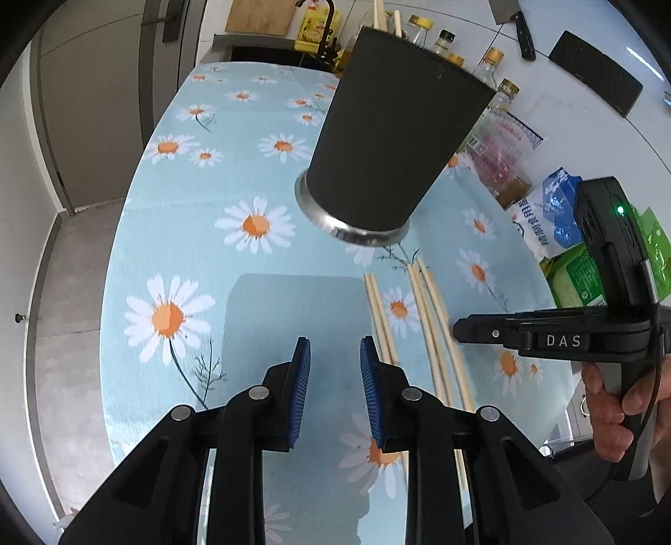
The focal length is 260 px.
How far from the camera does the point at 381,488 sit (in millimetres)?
121

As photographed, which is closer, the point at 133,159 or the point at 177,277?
the point at 177,277

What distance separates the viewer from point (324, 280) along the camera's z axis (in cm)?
19.0

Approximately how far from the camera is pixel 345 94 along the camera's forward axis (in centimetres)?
14.4

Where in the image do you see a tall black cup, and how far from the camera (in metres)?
[394, 138], 0.146 metres

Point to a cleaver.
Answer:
[511, 16]

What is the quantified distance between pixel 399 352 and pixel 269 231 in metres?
0.136

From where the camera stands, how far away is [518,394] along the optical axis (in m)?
0.191

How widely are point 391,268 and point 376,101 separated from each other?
0.445ft

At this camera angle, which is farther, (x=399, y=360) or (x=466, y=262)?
(x=466, y=262)

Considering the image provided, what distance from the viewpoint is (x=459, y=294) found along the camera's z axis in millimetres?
231

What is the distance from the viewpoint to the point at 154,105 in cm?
75.6

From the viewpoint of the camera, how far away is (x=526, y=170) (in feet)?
0.936

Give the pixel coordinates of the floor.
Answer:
(71, 273)

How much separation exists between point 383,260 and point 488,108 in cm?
36.9

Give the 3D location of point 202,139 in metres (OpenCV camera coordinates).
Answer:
(-0.156, -0.163, 0.238)

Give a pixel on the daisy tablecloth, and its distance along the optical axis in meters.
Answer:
(251,293), 0.166 meters

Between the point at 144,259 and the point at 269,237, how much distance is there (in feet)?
0.329

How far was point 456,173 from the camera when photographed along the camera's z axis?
0.369 meters

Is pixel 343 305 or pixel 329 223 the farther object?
pixel 329 223

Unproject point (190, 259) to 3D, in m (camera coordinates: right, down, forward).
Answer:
(-0.104, -0.015, 0.163)
